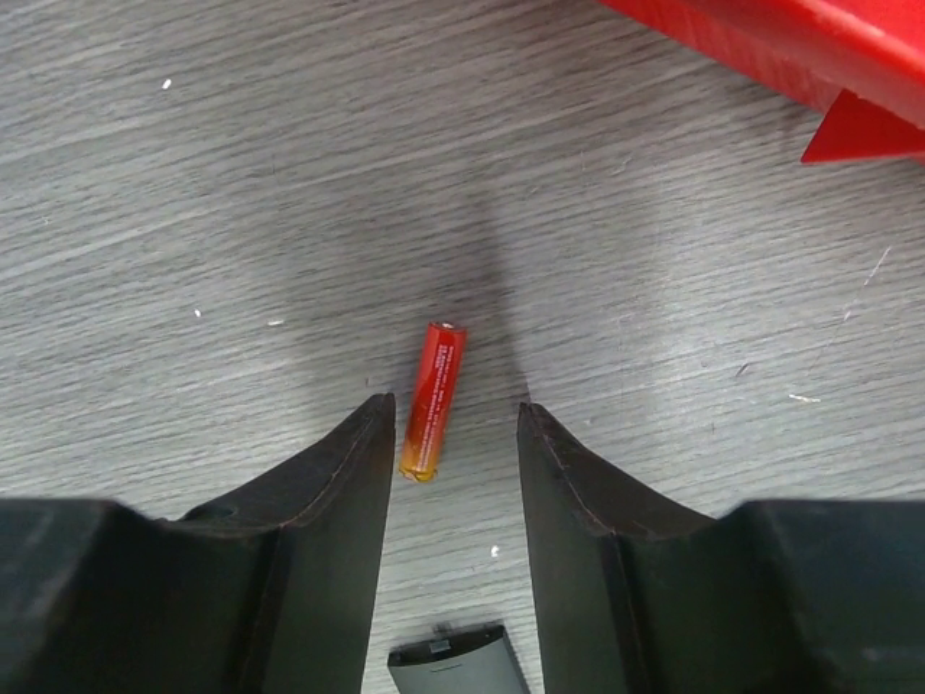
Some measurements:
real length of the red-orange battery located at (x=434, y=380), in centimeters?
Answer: 4.2 centimeters
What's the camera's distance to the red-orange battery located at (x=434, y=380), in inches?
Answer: 5.7 inches
